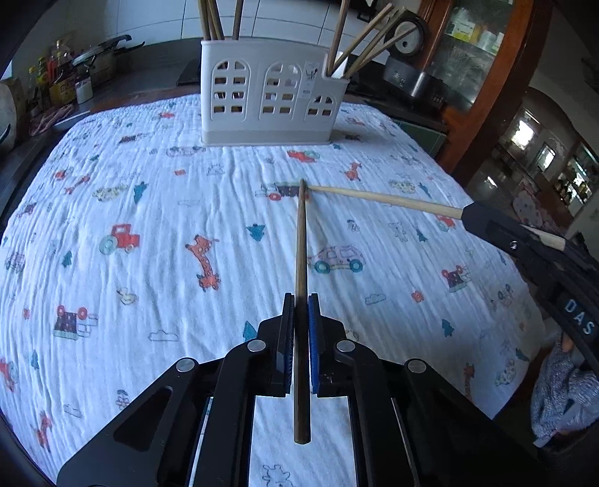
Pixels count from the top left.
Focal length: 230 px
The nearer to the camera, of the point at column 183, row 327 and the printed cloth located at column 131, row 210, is the point at column 183, row 327.
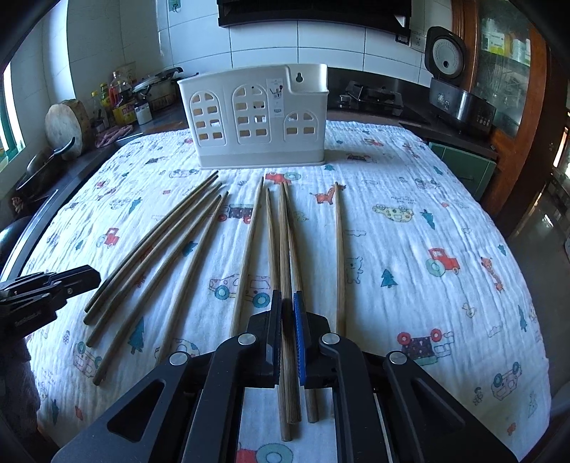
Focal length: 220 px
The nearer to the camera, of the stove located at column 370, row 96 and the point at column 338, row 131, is the point at column 338, row 131.
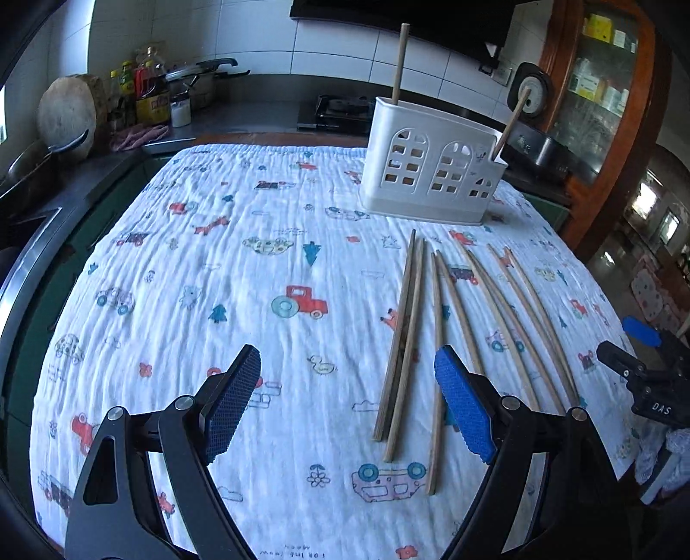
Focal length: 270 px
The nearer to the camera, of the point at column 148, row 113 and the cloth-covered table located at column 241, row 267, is the cloth-covered table located at column 241, row 267.
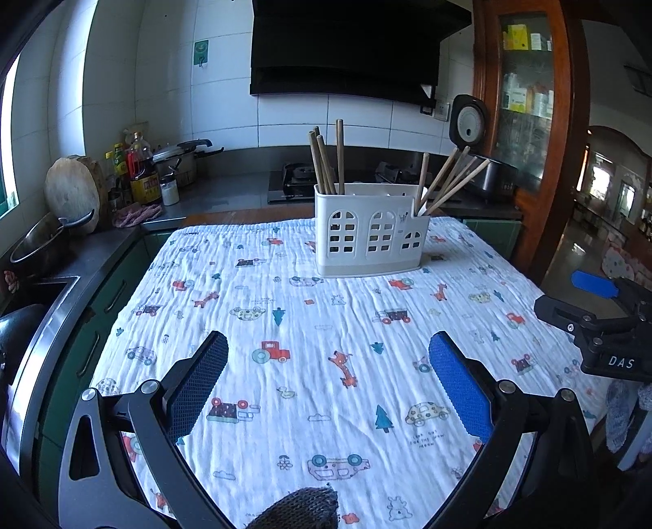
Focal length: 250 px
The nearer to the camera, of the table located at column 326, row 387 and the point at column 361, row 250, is the table located at column 326, row 387.
